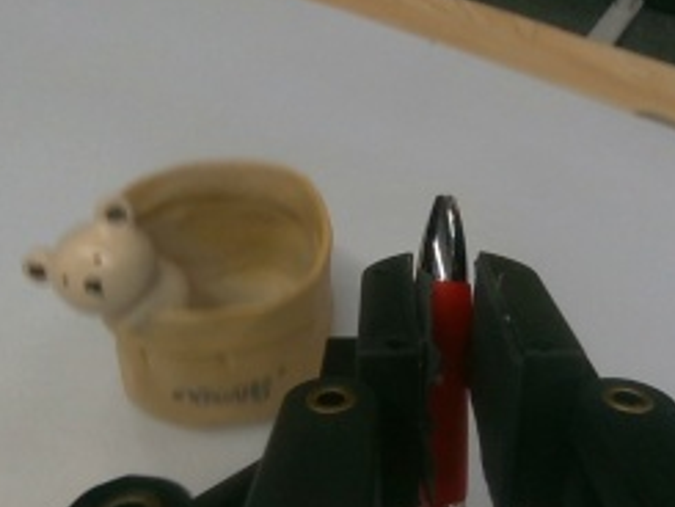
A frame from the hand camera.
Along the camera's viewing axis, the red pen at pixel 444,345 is 4 in out.
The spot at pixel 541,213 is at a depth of 12 in.
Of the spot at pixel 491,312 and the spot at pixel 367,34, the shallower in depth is the spot at pixel 491,312.
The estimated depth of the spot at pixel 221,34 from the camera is 16 in.
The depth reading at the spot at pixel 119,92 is 14 in.
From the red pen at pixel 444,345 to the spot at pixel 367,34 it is 14 in.
